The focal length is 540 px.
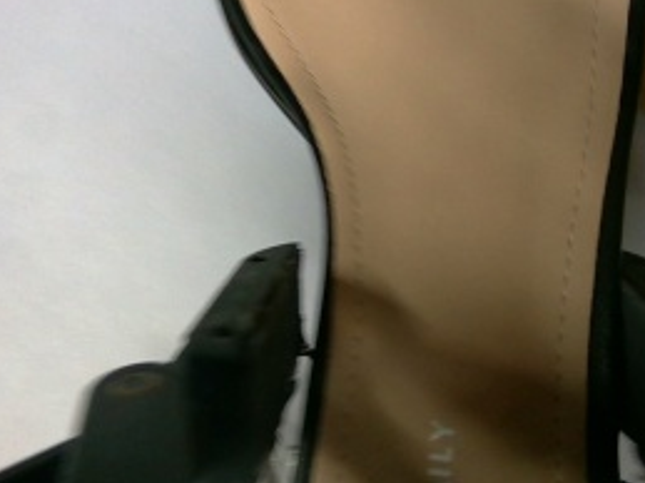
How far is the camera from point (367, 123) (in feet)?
0.26

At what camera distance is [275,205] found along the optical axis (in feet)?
0.46

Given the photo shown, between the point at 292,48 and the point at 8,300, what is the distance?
0.13m

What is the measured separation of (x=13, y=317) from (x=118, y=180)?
0.175ft

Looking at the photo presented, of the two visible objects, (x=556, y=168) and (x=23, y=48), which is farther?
(x=23, y=48)

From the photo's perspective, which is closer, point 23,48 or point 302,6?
point 302,6

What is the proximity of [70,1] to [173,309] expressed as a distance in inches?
3.25

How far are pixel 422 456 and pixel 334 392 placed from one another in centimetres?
1.6

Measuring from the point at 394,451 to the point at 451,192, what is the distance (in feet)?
0.13

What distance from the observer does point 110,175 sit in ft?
0.50

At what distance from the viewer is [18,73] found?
0.15 metres

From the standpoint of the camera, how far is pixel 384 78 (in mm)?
79

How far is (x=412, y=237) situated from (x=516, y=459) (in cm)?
3.7

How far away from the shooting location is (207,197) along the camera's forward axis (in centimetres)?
14.6

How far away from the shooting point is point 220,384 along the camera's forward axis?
0.232ft

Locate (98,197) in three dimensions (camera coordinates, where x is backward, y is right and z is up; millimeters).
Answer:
(-154, -59, 12)

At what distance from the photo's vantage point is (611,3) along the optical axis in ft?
0.24

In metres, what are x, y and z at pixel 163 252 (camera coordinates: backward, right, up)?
(-0.152, -0.042, -0.003)

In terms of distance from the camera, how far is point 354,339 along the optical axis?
0.268 ft

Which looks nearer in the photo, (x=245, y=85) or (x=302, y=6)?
(x=302, y=6)

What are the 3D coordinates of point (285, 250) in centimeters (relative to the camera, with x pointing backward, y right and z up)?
(-9.5, -0.6, -0.2)
